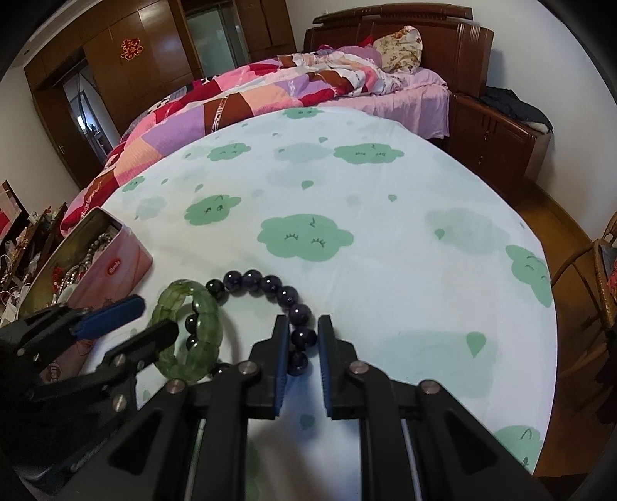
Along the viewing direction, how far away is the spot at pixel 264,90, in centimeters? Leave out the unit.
74.7
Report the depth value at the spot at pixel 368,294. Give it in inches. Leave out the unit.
5.1
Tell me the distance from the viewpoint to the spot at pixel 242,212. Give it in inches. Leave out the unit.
7.9
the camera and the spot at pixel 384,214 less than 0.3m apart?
yes
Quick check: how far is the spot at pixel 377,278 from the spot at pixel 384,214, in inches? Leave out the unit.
2.2
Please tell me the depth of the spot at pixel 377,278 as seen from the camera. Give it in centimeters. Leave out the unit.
13.4
